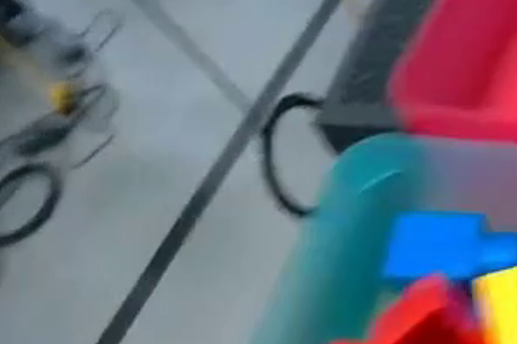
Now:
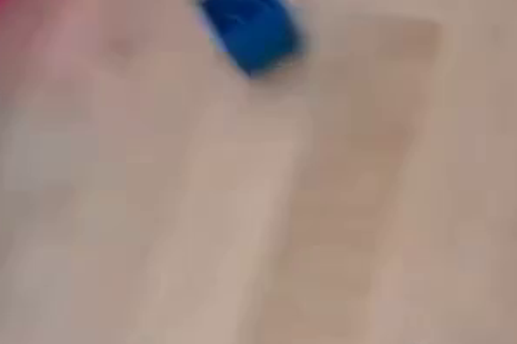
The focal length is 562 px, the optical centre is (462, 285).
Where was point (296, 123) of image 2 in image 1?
out of view
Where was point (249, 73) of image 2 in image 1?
out of view
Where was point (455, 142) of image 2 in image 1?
out of view
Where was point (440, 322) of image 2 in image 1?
out of view
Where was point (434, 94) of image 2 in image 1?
out of view
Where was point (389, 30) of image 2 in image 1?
out of view
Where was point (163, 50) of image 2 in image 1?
out of view
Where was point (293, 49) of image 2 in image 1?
out of view
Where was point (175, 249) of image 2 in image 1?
out of view
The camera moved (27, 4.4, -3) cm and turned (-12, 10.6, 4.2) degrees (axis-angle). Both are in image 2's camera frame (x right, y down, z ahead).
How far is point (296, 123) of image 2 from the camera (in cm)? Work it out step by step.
In image 1: out of view, so can't triangulate
Estimated depth ≈ 24.2 cm
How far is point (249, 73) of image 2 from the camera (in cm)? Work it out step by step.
In image 1: out of view, so can't triangulate
Estimated depth ≈ 24.8 cm
